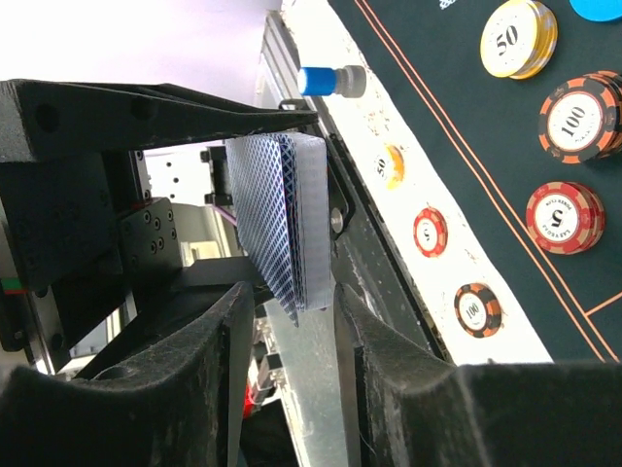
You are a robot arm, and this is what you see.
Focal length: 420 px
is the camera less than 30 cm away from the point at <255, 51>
No
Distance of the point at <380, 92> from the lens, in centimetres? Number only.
40.2
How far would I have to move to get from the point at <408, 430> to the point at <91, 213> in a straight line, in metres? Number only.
0.145
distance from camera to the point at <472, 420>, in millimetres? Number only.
31
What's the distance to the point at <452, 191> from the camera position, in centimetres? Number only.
32.4
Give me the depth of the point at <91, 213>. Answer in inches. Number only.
6.1
